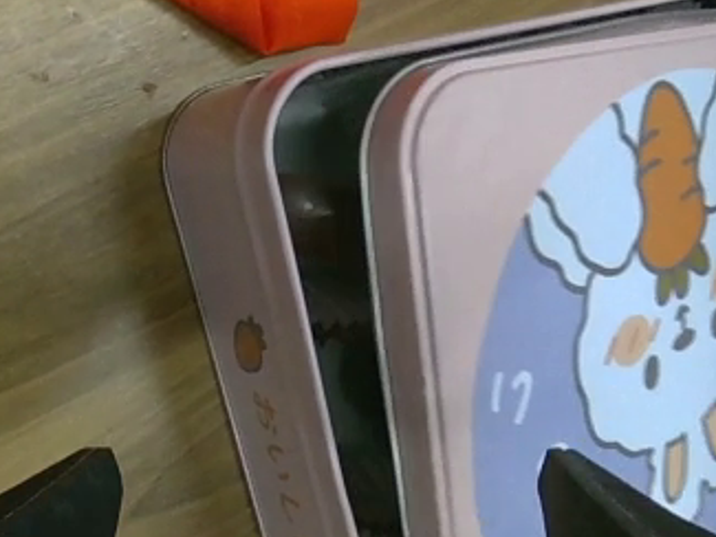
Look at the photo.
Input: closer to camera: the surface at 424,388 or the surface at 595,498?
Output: The surface at 595,498 is closest.
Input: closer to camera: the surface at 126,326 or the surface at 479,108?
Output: The surface at 479,108 is closest.
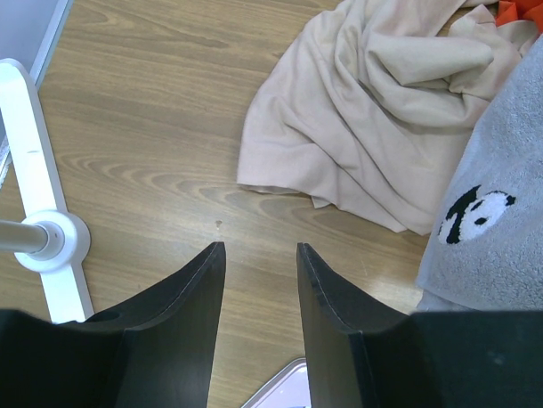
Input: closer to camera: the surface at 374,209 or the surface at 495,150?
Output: The surface at 495,150 is closest.
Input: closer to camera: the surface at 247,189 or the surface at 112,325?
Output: The surface at 112,325 is closest.
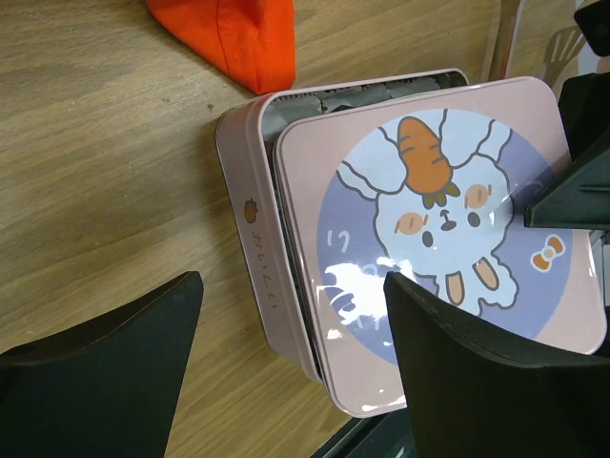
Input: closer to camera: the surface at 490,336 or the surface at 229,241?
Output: The surface at 490,336 is closest.
